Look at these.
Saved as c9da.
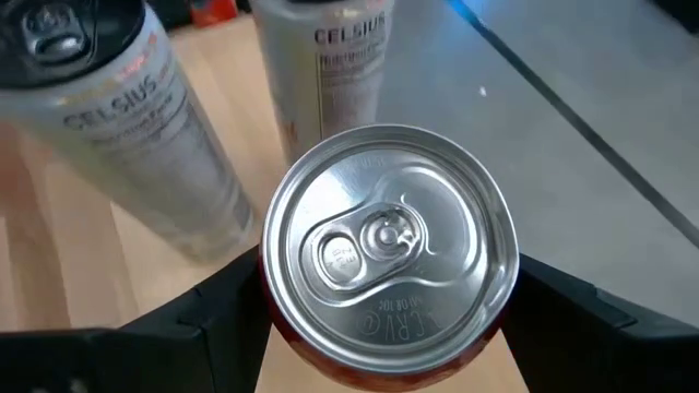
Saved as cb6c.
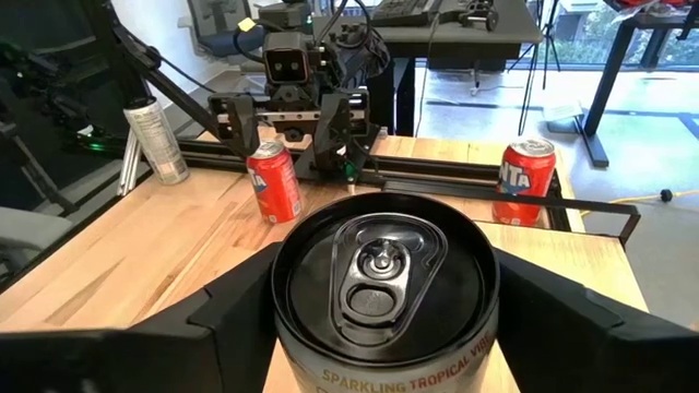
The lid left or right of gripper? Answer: Right.
